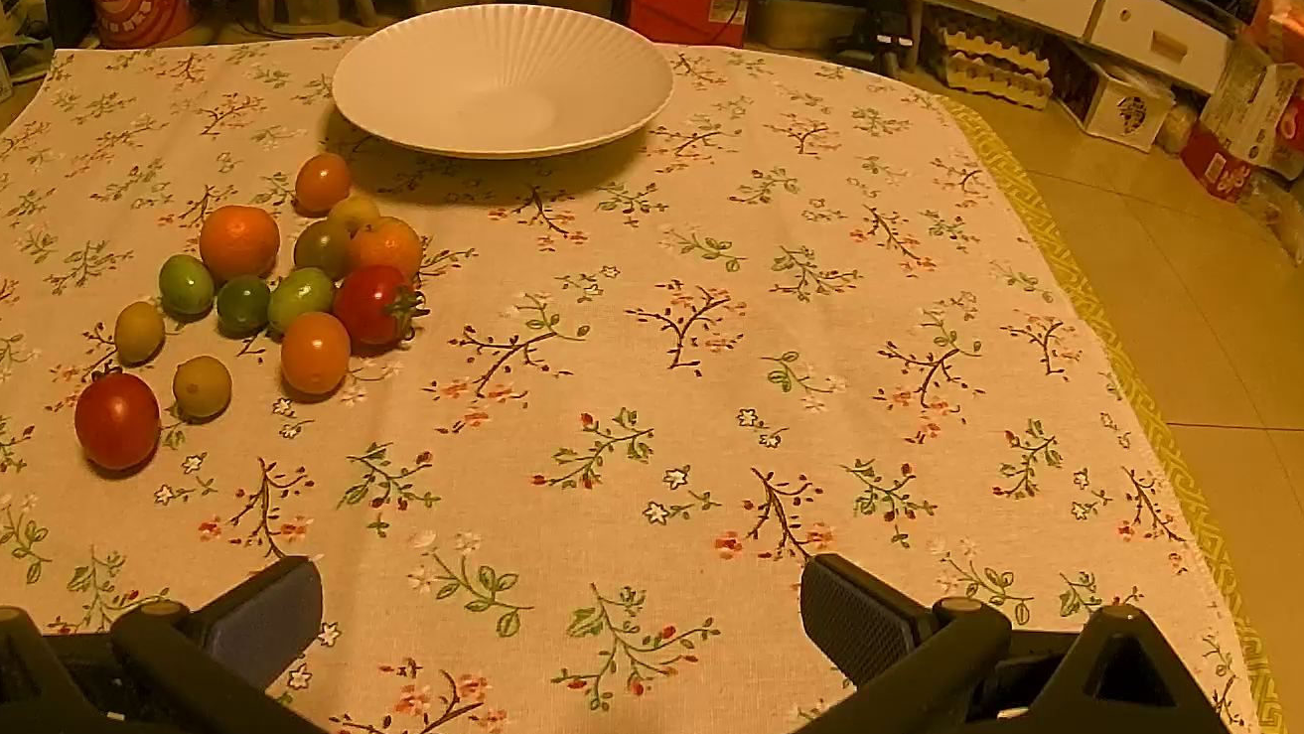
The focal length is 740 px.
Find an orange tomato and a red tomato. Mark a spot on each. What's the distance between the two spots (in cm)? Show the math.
Orange tomato: at (381, 242), depth ≈ 33.2 cm
Red tomato: at (117, 408), depth ≈ 26.3 cm
Difference across the image ≈ 12.4 cm
Depth difference = 33.2 − 26.3 = 6.9 cm
Total distance = √(difference across the image² + depth difference²) = √(12.4² + 6.9²) = 14.2 cm
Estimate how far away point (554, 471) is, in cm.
28.1
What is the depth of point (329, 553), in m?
0.256
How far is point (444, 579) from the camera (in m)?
0.252
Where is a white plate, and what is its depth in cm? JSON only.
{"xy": [487, 80], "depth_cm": 46.6}
